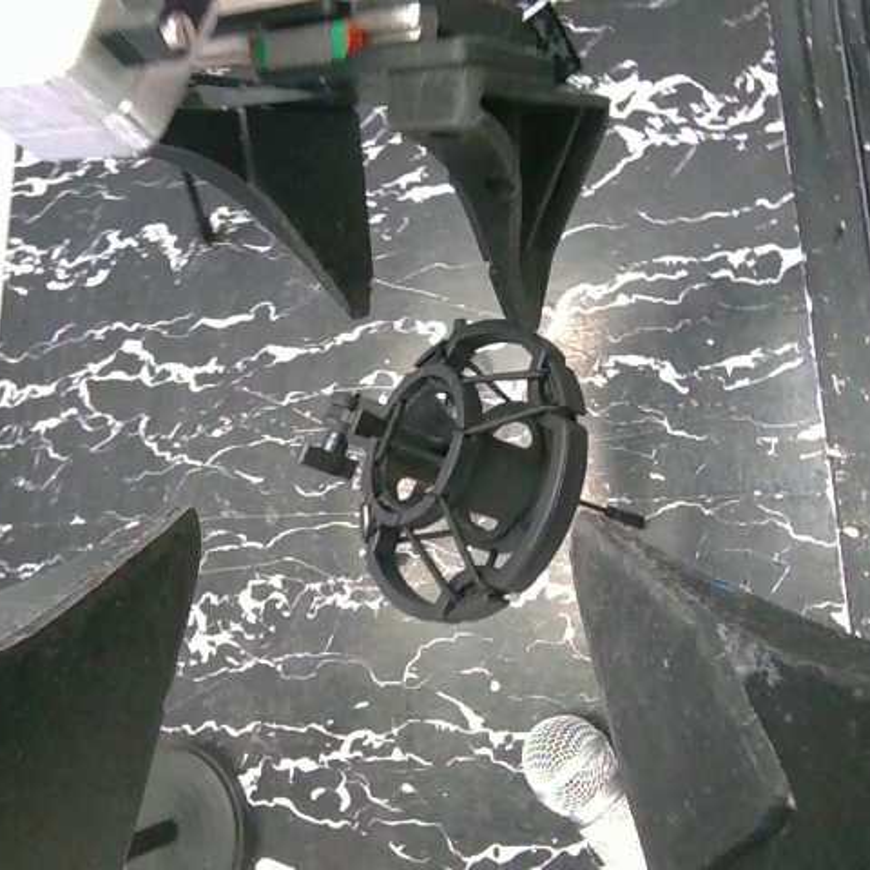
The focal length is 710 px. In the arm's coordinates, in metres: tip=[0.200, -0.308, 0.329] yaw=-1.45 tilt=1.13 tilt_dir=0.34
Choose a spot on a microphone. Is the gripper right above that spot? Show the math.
Microphone: at (570, 756)
Where the gripper would land: (476, 545)
Offset right in the image ≈ -0.016 m (measured parallel to the ground, though from here the point appears right of the landing spot)
Offset up in the image ≈ -0.099 m
Image right, in the arm's axes = (cos(yaw), sin(yaw)) = (cos(-1.45), sin(-1.45)) = (0.121, -0.993)
Image up, in the arm's axes = (-sin(yaw), cos(yaw)) = (0.993, 0.121)
Move = offset right · image right + offset up · image up = -0.016 · (0.121, -0.993) + (-0.099) · (0.993, 0.121) = (-0.100, 0.004) m
New position = tip + move = (0.200, -0.308) + (-0.100, 0.004) = (0.100, -0.304) m
Distance to move = √((-0.100)² + 0.004²) = 0.100 m
Lined up (within 0.02 m)? 0.100 ≥ 0.02, so no
